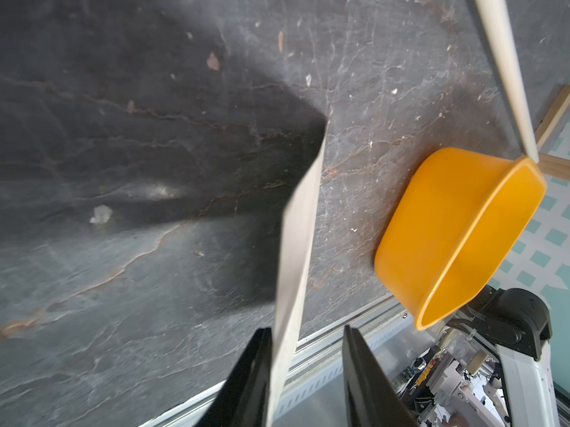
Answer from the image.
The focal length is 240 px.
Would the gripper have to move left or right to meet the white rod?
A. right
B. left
A. right
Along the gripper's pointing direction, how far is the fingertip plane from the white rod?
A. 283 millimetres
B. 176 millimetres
B. 176 millimetres
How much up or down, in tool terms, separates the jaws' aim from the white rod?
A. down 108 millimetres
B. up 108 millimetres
B. up 108 millimetres
